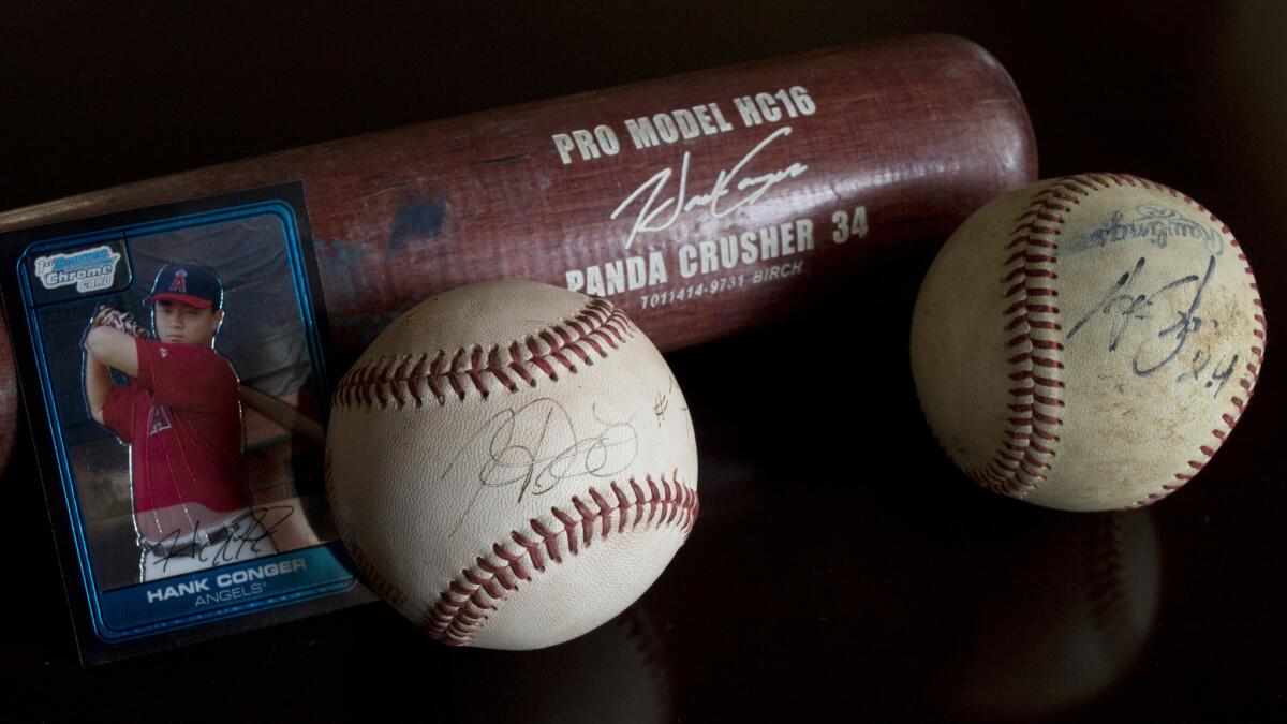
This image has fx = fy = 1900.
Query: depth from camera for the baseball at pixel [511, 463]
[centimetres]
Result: roughly 36.9 cm
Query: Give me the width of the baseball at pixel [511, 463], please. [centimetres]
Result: roughly 7.4 cm
